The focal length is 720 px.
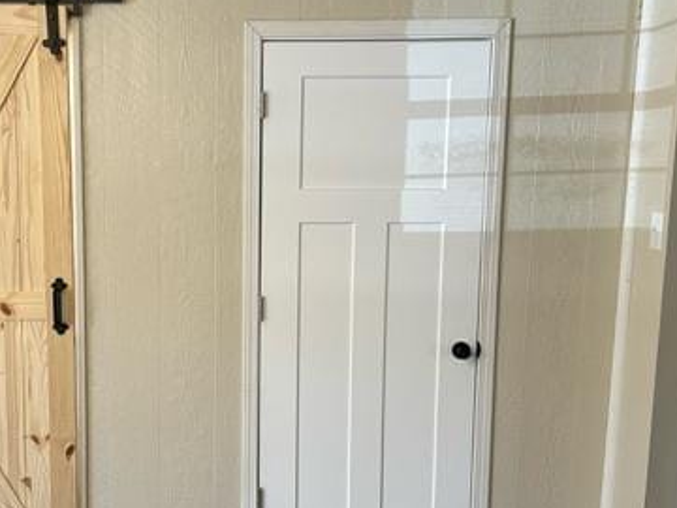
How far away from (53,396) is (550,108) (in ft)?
6.94

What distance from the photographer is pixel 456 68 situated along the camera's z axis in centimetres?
271

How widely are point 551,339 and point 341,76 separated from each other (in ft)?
4.11

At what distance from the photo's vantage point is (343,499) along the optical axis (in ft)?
8.96

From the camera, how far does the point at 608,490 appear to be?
2826 millimetres

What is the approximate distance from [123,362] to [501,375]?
1.43 m

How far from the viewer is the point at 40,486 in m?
2.57

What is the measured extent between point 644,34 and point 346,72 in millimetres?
1051

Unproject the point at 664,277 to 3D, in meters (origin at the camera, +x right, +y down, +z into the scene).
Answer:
(1.08, 0.09, 2.57)

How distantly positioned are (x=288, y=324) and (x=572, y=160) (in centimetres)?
119

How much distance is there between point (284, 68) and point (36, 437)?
166cm

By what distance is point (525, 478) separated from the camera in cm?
281

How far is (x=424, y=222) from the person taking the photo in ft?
8.92

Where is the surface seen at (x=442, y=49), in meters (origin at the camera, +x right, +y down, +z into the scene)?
(0.36, -0.72, 2.70)

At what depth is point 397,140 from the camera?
2694mm

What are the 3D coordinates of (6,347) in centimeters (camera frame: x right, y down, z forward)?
(-125, 35, 254)

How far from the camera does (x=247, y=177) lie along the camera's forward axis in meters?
2.62

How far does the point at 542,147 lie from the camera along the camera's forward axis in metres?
2.77
